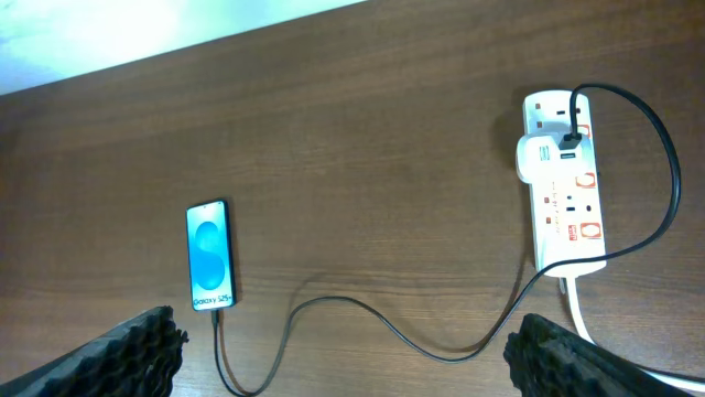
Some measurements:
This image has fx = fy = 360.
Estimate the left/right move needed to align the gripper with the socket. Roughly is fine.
23 cm right.

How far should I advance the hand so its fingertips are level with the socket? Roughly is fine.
28 cm.

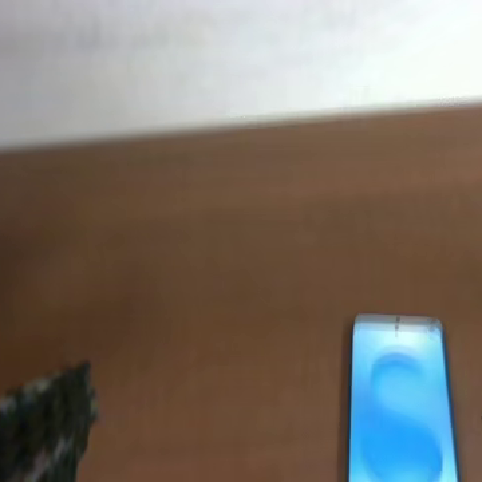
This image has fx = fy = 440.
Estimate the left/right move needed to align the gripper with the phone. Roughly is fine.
8 cm right.

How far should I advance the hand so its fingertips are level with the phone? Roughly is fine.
16 cm.

